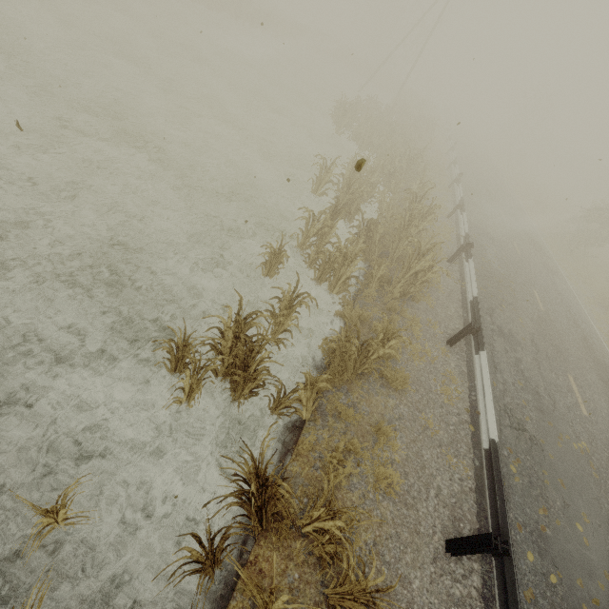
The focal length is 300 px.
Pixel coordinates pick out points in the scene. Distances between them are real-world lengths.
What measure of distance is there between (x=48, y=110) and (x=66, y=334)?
7.98m

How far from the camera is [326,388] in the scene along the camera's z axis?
6.16 m

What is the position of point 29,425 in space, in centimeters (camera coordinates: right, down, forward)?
(-376, 165, 415)

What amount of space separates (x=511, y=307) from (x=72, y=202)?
14.1 m

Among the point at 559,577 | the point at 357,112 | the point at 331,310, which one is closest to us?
the point at 559,577

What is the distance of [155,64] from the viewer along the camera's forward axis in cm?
1465

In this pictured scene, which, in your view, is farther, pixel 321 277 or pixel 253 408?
pixel 321 277

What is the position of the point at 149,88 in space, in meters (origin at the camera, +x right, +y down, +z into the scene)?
(-6.49, -9.09, 12.78)

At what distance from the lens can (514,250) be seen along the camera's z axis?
16281 millimetres

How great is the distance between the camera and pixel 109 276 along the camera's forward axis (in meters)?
6.20

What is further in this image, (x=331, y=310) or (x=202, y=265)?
(x=331, y=310)

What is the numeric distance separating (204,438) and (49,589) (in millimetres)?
2216

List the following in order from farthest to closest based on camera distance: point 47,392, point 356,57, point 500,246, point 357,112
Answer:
point 356,57, point 357,112, point 500,246, point 47,392

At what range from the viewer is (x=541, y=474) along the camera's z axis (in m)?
6.58

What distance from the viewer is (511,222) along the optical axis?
66.4 ft

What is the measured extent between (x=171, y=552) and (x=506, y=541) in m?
4.66

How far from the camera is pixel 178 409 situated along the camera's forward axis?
16.7ft

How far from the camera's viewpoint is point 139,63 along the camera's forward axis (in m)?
13.9

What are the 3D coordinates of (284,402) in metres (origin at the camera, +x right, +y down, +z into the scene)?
(-0.35, 1.66, 5.18)

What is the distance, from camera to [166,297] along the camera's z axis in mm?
6441

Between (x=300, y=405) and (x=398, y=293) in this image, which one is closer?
(x=300, y=405)

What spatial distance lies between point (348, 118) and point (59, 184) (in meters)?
17.2
